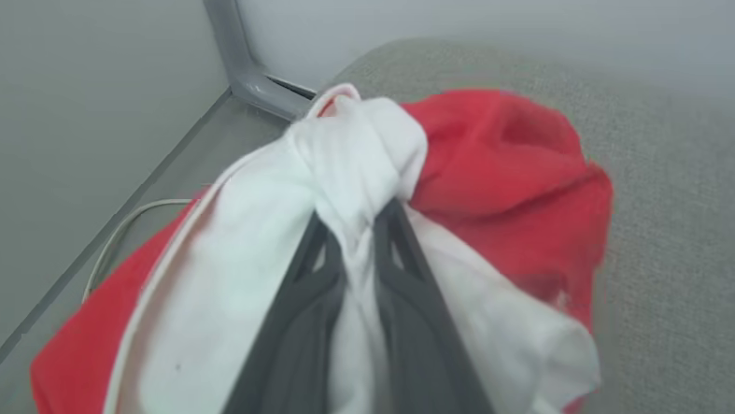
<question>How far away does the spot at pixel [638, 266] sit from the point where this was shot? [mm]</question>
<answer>237 mm</answer>
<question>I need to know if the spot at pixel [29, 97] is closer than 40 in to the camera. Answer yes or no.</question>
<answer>yes</answer>
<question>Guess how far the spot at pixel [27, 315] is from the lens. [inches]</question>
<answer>22.3 in</answer>
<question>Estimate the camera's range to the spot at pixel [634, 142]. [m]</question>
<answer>0.295 m</answer>
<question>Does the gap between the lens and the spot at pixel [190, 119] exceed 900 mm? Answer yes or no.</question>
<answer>no</answer>
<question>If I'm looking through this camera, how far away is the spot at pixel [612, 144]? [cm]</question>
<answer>29.4 cm</answer>
